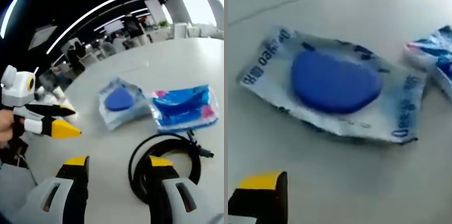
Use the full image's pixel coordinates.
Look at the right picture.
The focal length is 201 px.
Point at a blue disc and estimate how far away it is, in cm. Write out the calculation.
Position in the image: (337, 82)
Edges: (290, 72), (376, 97)
Size in the image = √((376 − 290)² + (97 − 72)²) = 90 px
Physical size ≈ 10.4 cm
Depth = focal length × physical size ÷ size in the image = 201 × 10.4 ÷ 90 = 23.2 cm
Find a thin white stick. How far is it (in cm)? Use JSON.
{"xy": [265, 9], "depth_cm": 31.7}
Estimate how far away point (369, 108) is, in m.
0.213
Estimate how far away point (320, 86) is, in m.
0.216
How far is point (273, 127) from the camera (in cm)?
19.3
